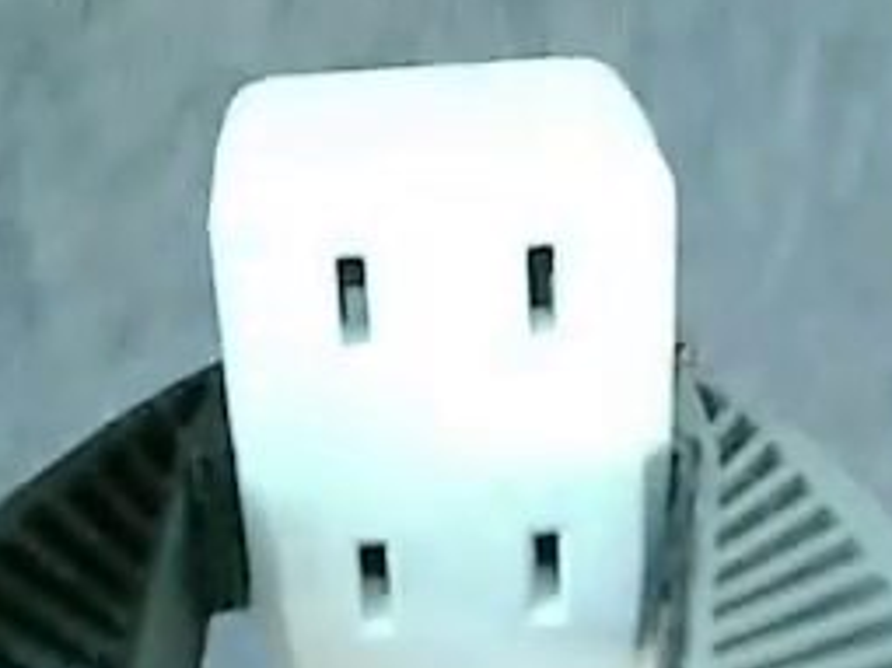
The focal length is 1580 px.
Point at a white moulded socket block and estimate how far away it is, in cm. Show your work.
Location: (442, 382)
Edges: (232, 421), (669, 421)
Apparent size = 669 - 232 = 437 px
True size ≈ 3.2 cm
Distance from the camera = focal length · true size / apparent size = 1580 · 3.2 / 437 = 11.6 cm
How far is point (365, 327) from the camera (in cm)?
11.5
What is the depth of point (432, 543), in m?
0.122
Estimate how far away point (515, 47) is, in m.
0.231
